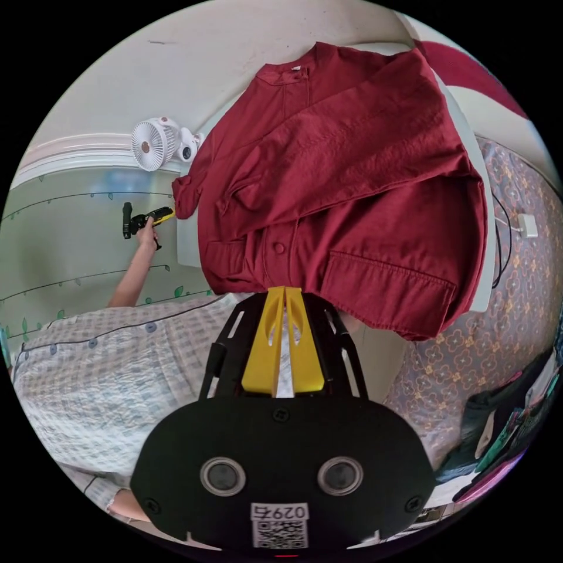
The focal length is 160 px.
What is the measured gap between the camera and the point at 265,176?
0.28 m

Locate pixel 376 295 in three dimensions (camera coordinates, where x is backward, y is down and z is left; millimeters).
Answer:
(-211, 14, -138)

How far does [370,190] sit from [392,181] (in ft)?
0.11

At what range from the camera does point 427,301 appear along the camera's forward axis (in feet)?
0.54

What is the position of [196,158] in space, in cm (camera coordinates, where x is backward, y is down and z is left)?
(-45.3, -47.5, 31.7)

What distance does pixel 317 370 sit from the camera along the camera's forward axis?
2.50 inches

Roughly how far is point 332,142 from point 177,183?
0.62 m

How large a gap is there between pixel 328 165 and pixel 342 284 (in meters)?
0.19

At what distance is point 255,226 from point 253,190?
77 millimetres

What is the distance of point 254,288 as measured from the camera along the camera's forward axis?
1.291 feet

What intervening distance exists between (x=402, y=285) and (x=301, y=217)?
18.5cm

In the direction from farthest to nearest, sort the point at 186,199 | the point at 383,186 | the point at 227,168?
the point at 186,199 → the point at 227,168 → the point at 383,186

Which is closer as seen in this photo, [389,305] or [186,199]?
[389,305]

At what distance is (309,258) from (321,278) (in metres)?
0.04

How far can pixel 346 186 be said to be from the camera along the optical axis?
194mm

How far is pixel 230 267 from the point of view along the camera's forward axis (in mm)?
381

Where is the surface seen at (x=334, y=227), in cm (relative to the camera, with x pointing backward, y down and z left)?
(-22.7, -8.6, -8.0)

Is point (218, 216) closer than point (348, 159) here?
No

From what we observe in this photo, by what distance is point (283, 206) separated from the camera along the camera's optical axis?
256 mm

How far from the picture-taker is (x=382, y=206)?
17.9 centimetres

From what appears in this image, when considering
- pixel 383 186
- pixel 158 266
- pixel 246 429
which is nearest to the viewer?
pixel 246 429

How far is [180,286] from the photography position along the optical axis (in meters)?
0.78

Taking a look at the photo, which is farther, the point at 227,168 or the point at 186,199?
the point at 186,199
